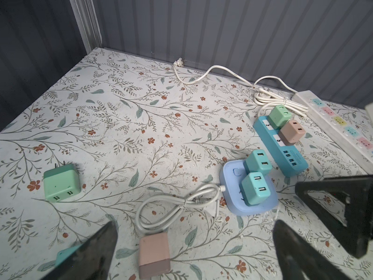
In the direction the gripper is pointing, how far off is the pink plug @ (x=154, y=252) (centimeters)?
The pink plug @ (x=154, y=252): 7.0 centimeters.
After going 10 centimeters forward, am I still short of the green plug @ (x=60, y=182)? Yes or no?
Yes
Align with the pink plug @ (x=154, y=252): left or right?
Should be left.
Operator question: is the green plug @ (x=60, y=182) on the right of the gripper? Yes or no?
No
